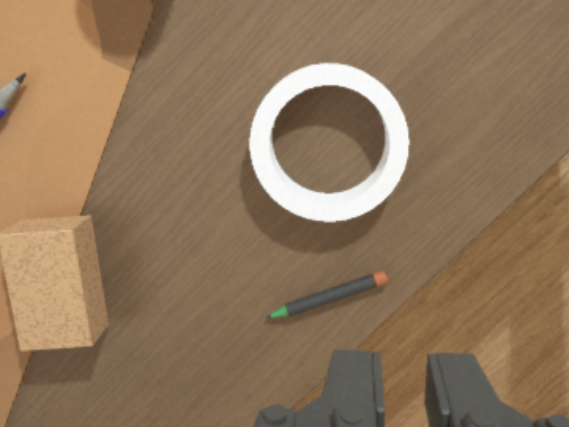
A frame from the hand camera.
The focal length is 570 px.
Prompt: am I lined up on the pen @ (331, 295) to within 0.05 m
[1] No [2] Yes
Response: [1] No

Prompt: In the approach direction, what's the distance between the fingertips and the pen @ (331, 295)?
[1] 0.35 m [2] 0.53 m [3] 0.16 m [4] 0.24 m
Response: [4] 0.24 m

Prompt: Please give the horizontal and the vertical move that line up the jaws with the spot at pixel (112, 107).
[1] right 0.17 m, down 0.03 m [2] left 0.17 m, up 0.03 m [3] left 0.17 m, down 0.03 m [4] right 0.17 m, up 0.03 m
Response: [2] left 0.17 m, up 0.03 m

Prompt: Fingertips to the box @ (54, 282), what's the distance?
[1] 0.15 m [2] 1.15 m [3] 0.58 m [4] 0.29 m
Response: [4] 0.29 m

